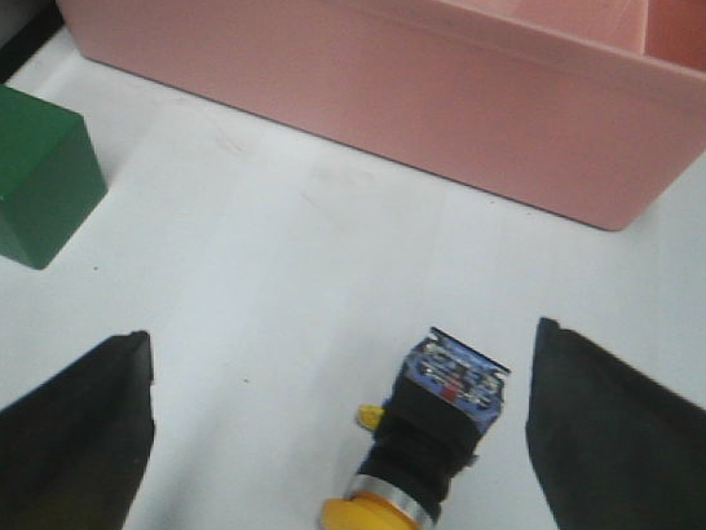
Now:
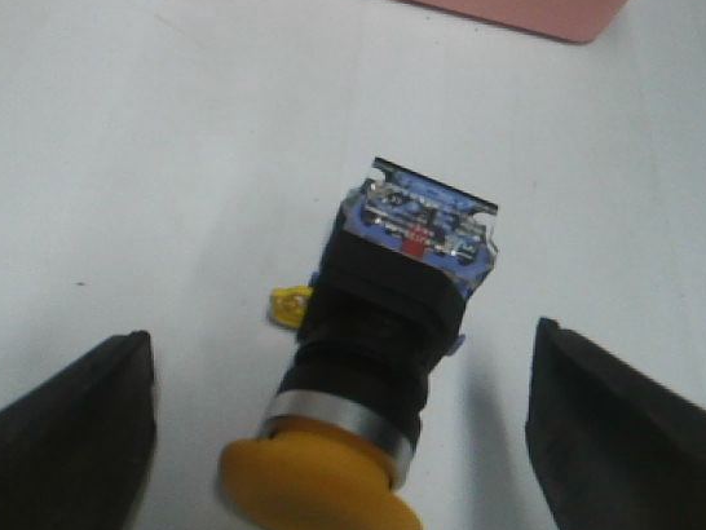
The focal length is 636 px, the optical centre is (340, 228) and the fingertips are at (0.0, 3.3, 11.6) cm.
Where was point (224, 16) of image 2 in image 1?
[346, 195]
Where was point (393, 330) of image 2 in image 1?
[429, 447]
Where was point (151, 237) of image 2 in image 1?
[288, 355]
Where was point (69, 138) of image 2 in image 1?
[243, 281]
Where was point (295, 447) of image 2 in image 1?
[364, 509]
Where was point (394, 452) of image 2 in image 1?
[422, 524]
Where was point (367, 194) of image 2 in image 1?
[424, 352]
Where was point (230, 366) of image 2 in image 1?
[330, 448]
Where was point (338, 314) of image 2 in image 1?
[396, 431]
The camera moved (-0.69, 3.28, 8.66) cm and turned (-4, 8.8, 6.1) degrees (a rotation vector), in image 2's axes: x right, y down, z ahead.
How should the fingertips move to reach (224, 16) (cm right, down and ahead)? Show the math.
Match in image 1: (346, 195)
Lens distortion: small
Without the rotation = (346, 195) rotated by (4, -8.8, -6.1) degrees = (242, 154)
Shift in y = 154 - 16 = 138 px
Pixels from centre = 154 - 228 = -74 px
Depth = (focal length · move down - pixels from centre · move ahead) / shift = (636 · 3.28 - (-74) · 8.66) / 138 = (2086.08 - (-640.84)) / 138 = 2726.92 / 138 = 19.8 cm
Right of the camera = (x - centre x) · depth / focal length = (224 - 340) · 19.8 / 636 = -3.6 cm
Down from the camera = (y - centre y) · depth / focal length = (16 - 228) · 19.8 / 636 = -6.6 cm
Offset = (right, down, depth) - fingertips = (-3.6, -6.6, 19.8) - (0.0, 3.3, 11.6) = (-3.6, -9.9, 8.2) cm
Between the fingers? no
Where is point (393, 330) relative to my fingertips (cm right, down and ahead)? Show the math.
Match in image 1: (429, 447)
Lens distortion: small
Without the rotation = (429, 447) rotated by (4, -8.8, -6.1) degrees = (350, 391)
Shift in y = 391 - 330 = 61 px
Pixels from centre = 391 - 228 = 163 px
Depth = (focal length · move down - pixels from centre · move ahead) / shift = (636 · 3.28 - 163 · 8.66) / 61 = (2086.08 - 1411.58) / 61 = 674.5 / 61 = 11.1 cm
Right of the camera = (x - centre x) · depth / focal length = (393 - 340) · 11.1 / 636 = 0.9 cm
Down from the camera = (y - centre y) · depth / focal length = (330 - 228) · 11.1 / 636 = 1.8 cm
Offset = (right, down, depth) - fingertips = (0.9, 1.8, 11.1) - (0.0, 3.3, 11.6) = (0.9, -1.5, -0.5) cm
Between the fingers? maybe
